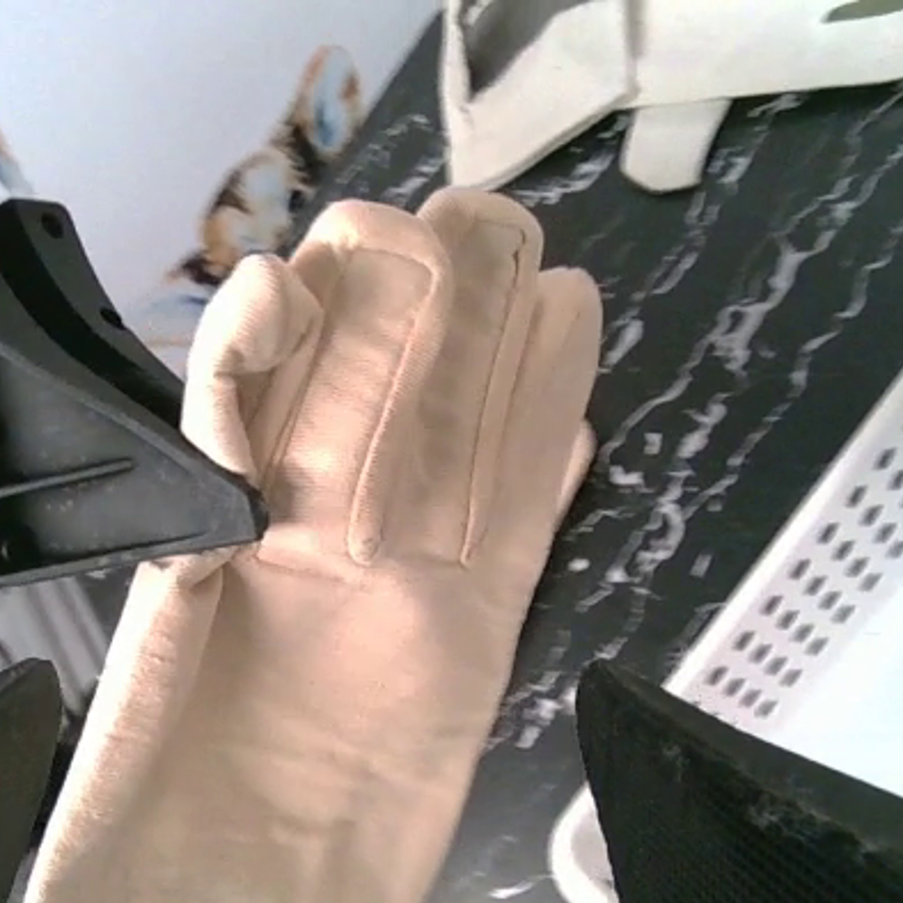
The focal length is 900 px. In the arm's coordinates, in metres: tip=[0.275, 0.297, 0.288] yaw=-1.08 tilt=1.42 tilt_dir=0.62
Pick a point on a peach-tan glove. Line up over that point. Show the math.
Peach-tan glove: at (248, 837)
Going straight down, the gripper lands at: (794, 887)
Error right in the image ≈ -0.086 m
Error up in the image ≈ -0.003 m
Image right, in the arm's axes = (cos(yaw), sin(yaw)) = (cos(-1.08), sin(-1.08)) = (0.471, -0.882)
Image up, in the arm's axes = (-sin(yaw), cos(yaw)) = (0.882, 0.471)
Move = error right × image right + error up × image up = -0.086 × (0.471, -0.882) + (-0.003) × (0.882, 0.471) = (-0.043, 0.074) m
Target = tip + move = (0.275, 0.297) + (-0.043, 0.074) = (0.232, 0.371) m
Length of the move = √((-0.043)² + 0.074²) = 0.086 m
Lined up to begin with (within 0.02 m)? 0.086 ≥ 0.02, so no
